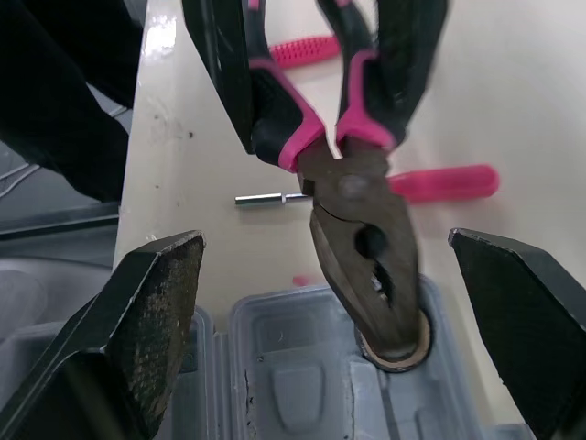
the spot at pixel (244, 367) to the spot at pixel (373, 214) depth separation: 9.3 centimeters
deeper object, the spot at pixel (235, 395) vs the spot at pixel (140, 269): The spot at pixel (235, 395)
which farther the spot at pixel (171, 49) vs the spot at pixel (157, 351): The spot at pixel (171, 49)
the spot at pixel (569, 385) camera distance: 6.0 centimeters
